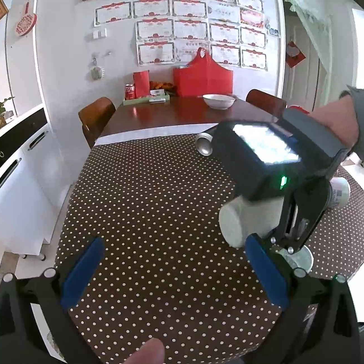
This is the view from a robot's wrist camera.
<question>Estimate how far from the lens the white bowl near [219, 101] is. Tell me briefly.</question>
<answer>Roughly 77.4cm.</answer>
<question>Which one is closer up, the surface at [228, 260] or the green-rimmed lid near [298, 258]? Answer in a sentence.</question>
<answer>The green-rimmed lid near [298, 258] is the nearer one.</answer>
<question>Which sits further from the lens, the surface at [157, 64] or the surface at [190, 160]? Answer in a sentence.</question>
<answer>The surface at [157, 64] is farther.</answer>
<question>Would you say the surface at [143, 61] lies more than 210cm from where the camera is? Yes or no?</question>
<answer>No</answer>
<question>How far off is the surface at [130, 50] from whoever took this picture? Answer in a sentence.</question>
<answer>The camera is 97.2cm from the surface at [130, 50].</answer>
